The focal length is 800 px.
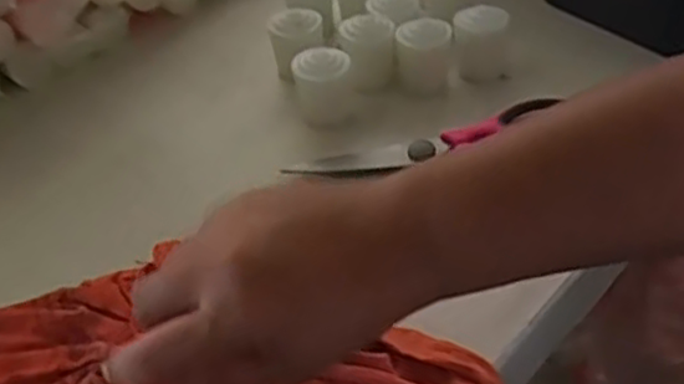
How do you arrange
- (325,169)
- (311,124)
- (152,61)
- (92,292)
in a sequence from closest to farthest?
(92,292) → (325,169) → (311,124) → (152,61)

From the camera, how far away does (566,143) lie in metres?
0.324

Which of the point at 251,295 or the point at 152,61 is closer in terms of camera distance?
the point at 251,295

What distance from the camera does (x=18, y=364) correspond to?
40.7 centimetres

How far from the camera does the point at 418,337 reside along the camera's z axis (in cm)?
38.9

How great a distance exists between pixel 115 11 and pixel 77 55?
0.154 ft

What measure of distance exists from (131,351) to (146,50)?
1.342ft

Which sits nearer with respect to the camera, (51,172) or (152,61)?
(51,172)

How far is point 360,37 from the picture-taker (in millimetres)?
555

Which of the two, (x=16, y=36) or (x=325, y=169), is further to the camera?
(x=16, y=36)

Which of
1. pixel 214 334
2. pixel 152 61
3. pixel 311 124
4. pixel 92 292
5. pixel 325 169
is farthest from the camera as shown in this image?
pixel 152 61

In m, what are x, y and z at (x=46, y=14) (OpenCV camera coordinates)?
(-0.212, -0.127, 0.600)

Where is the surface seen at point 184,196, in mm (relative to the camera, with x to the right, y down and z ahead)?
(-100, 3, 520)

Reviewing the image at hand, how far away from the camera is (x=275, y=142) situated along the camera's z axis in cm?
55.0

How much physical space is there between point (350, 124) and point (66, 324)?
22.3 centimetres

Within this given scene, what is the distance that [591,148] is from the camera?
325 mm

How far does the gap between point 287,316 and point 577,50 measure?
394mm

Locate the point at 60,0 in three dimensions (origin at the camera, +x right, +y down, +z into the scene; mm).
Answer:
(-202, -137, 600)

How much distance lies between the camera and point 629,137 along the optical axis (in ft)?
1.058

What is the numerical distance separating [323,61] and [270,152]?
0.070 meters

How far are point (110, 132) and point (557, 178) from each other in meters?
0.361

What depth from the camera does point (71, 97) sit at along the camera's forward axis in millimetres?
615

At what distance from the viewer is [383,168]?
19.67 inches
